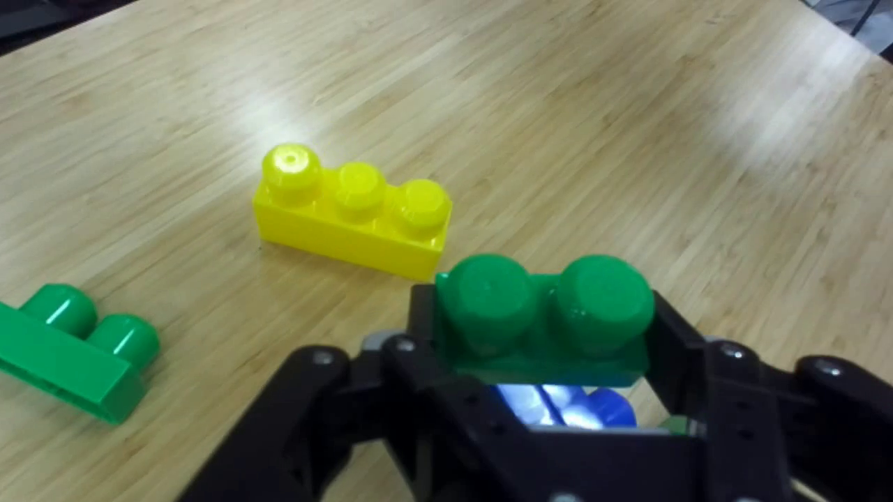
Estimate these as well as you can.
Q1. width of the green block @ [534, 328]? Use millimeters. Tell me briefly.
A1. The estimated width of the green block @ [534, 328] is 31 mm.

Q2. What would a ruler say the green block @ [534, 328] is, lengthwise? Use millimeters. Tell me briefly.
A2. Based on the photo, the length of the green block @ [534, 328] is estimated at 58 mm.

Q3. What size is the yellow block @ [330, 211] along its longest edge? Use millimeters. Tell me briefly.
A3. Judging from the image, the yellow block @ [330, 211] is about 92 mm long.

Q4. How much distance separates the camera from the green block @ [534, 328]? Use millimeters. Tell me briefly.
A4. In camera coordinates, the green block @ [534, 328] has a depth of 145 mm.

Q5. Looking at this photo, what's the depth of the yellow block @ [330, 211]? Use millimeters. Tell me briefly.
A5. Seen from the camera, the yellow block @ [330, 211] lies at a depth of 246 mm.

